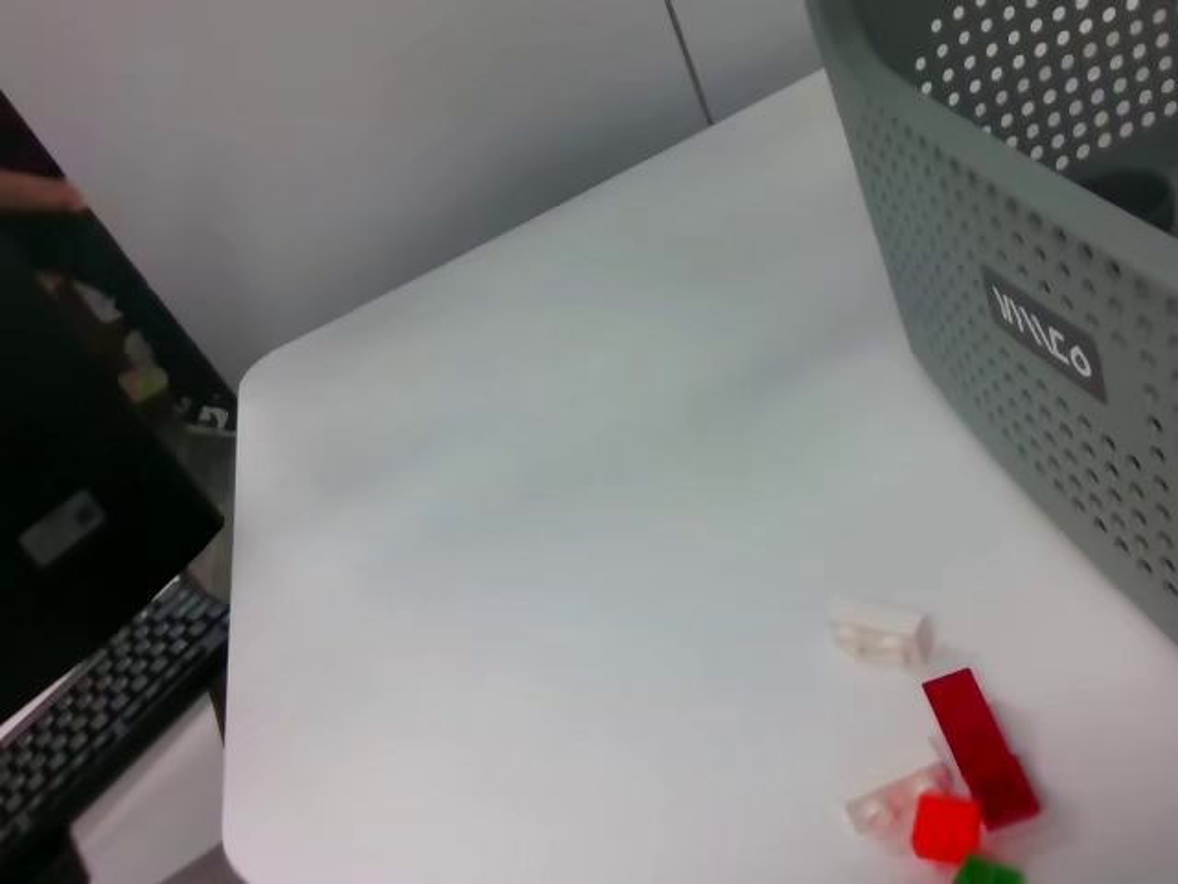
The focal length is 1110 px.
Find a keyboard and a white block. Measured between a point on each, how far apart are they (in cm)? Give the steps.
Keyboard: pixel (100, 719), depth ~ 79.8 cm
White block: pixel (880, 632), depth ~ 36.3 cm
Offset in the image plane ~ 46.4 cm
Depth offset = 79.8 - 36.3 = 43.5 cm
Total distance = sqrt(offset in the image plane**2 + depth offset**2) = sqrt(46.4**2 + 43.5**2) = 63.6 cm
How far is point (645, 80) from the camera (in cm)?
74.3
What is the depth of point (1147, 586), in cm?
32.0
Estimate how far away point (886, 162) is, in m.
0.364
